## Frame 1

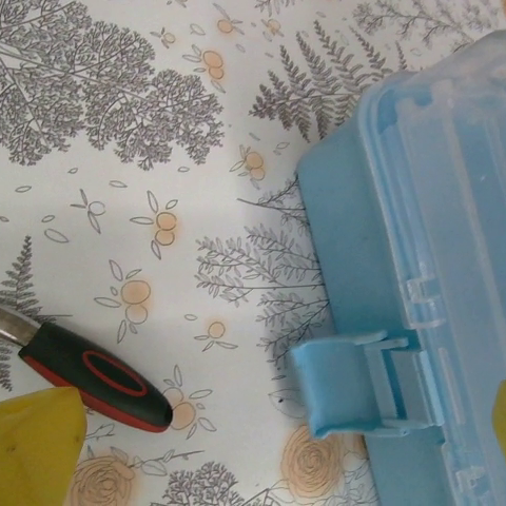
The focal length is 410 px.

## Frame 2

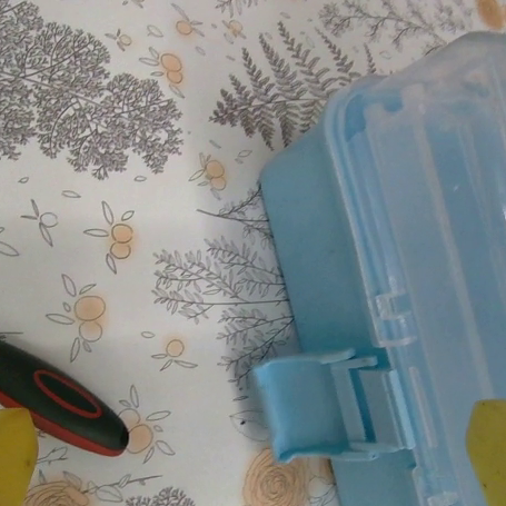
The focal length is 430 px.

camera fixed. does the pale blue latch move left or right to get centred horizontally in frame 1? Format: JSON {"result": "left"}
